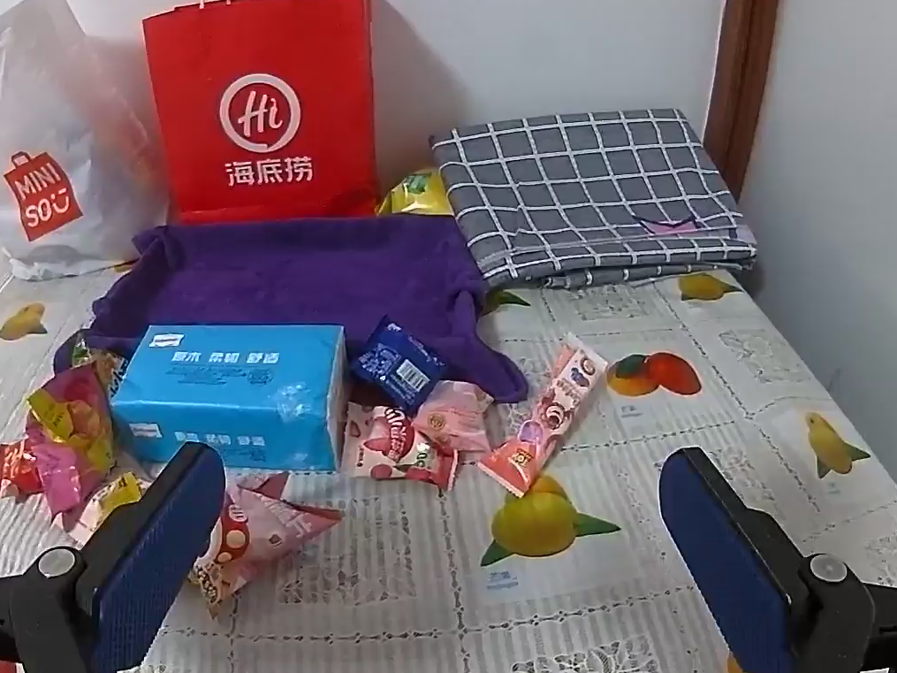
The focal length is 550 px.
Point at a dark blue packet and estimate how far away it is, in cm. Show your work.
Position in the image: (398, 363)
Edge pixels: (366, 343), (429, 394)
Apparent span = √((429 - 366)² + (394 - 343)²) = 81 px
Real span ≈ 5.7 cm
Distance = focal length × real span / apparent span = 550 × 5.7 / 81 = 38.7 cm
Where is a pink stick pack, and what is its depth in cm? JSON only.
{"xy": [552, 412], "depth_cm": 35.2}
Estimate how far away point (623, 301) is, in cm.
50.7
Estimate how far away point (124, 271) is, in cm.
55.0
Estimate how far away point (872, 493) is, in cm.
29.1
